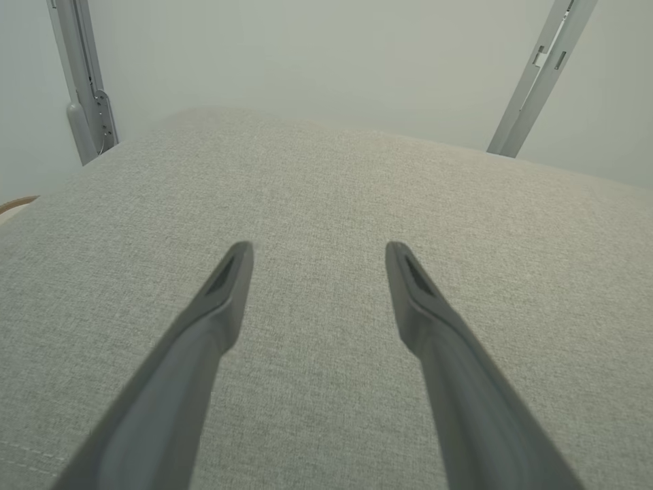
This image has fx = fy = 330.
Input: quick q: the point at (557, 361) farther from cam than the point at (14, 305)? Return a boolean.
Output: True
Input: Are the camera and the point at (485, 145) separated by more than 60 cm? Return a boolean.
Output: True
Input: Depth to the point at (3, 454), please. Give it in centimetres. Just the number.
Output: 15.0
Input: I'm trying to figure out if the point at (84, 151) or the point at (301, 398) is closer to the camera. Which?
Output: point at (301, 398)
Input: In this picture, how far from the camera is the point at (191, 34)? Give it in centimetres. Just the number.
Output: 69.1
